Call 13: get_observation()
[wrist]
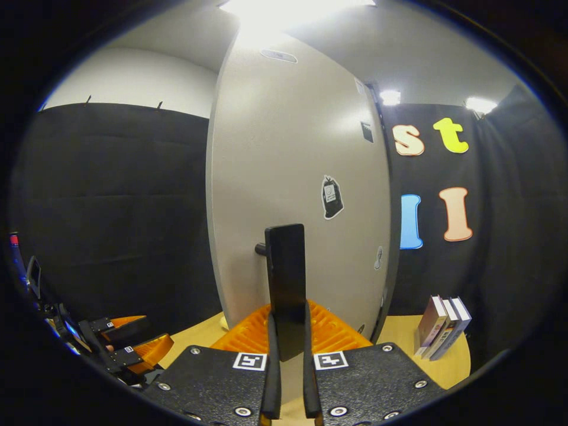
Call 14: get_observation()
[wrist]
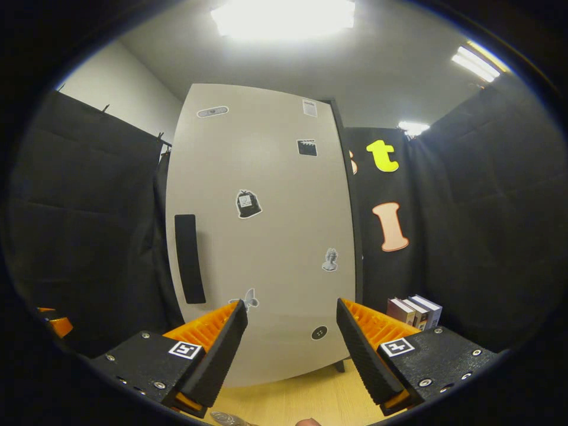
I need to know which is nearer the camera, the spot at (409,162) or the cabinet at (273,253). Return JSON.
{"answer": "cabinet at (273,253)"}
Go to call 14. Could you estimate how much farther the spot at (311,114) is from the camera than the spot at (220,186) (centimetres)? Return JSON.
{"answer_cm": 8.0}
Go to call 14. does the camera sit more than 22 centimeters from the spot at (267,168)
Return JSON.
{"answer": true}
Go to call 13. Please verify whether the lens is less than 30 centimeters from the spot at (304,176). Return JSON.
{"answer": true}
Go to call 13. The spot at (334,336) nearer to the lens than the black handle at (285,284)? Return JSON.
{"answer": true}
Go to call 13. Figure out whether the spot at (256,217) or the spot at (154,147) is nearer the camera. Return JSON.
{"answer": "spot at (256,217)"}
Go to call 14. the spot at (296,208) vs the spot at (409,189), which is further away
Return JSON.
{"answer": "spot at (409,189)"}
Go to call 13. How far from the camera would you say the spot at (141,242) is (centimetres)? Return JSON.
{"answer_cm": 60.7}
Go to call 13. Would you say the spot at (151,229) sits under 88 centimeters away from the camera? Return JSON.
{"answer": true}
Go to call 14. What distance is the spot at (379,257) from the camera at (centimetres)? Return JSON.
{"answer_cm": 84.4}
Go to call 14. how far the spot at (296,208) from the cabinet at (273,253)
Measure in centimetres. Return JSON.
{"answer_cm": 9.8}
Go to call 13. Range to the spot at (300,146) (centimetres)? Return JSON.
{"answer_cm": 14.1}
